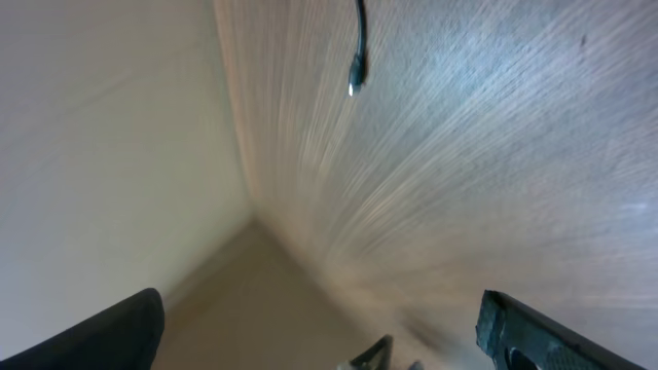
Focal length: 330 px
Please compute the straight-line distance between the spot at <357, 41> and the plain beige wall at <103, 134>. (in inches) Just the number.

11.9

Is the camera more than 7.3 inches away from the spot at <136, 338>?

No

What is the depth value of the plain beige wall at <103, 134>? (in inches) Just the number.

14.1

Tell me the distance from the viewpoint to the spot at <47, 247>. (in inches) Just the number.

17.0

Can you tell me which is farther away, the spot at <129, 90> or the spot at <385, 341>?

spot at <385, 341>

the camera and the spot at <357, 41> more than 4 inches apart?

Yes

